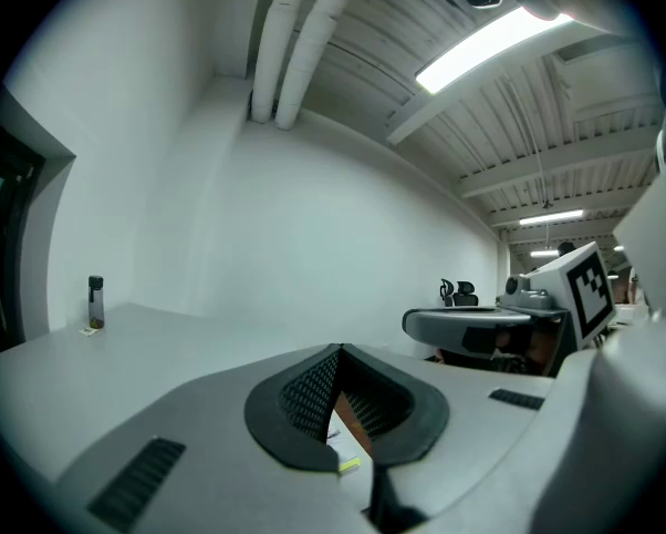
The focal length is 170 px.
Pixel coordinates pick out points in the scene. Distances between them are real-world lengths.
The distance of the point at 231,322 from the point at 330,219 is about 1.08m.
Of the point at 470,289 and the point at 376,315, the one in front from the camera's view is the point at 376,315.
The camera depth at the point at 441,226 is 2.09m.
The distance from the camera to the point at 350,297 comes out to 1.49m.
